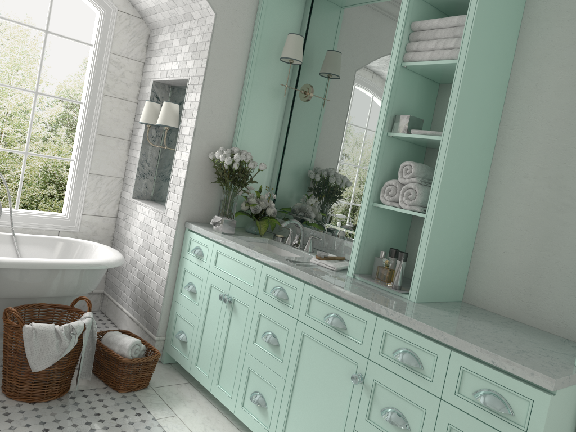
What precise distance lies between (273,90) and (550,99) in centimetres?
219

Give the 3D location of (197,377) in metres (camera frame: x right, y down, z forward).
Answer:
(-0.64, 1.29, 3.52)

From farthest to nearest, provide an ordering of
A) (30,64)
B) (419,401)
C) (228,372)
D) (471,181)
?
(30,64) > (228,372) > (471,181) > (419,401)

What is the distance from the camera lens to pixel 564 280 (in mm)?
2433

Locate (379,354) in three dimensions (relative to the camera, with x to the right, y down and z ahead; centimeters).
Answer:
(43, 75, 234)

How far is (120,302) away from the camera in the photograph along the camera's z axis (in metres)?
4.50

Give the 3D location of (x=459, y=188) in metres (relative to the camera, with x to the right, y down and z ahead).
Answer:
(0.91, -0.03, 2.64)

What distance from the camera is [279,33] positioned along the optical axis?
4105 mm

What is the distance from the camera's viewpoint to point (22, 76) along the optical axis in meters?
8.60

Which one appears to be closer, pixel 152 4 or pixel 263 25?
pixel 263 25

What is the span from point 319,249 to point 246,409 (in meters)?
1.24

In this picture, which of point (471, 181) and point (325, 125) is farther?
point (325, 125)

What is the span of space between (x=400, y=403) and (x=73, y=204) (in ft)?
11.4

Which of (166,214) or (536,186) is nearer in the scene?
(536,186)

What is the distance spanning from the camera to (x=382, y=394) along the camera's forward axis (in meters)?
2.31

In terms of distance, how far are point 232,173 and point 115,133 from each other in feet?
4.91

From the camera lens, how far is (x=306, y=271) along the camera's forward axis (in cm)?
283

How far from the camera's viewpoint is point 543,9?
2.67 meters

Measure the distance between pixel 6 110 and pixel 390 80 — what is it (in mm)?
7882

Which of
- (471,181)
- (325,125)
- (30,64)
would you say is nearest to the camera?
(471,181)

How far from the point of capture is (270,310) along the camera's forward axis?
2989mm

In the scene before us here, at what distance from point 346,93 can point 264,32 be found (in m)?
0.88

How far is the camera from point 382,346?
2.33 m
